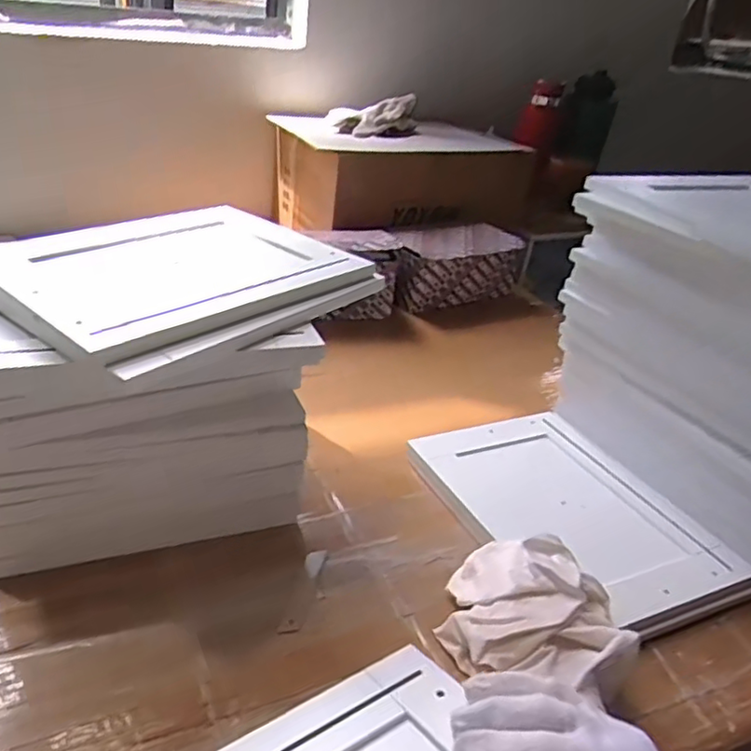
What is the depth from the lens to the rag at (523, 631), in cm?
52.2
